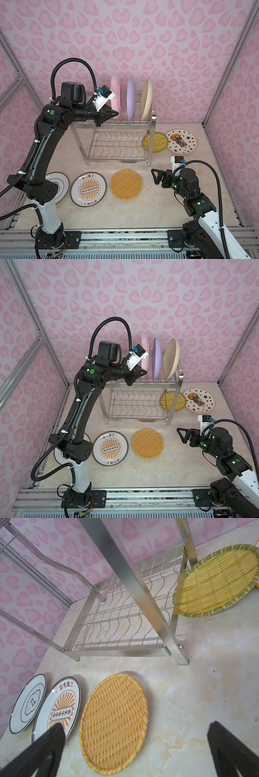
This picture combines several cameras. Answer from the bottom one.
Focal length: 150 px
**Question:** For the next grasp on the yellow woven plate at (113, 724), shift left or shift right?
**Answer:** Left.

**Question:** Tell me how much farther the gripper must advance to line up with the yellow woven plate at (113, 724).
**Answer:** Around 0.145 m.

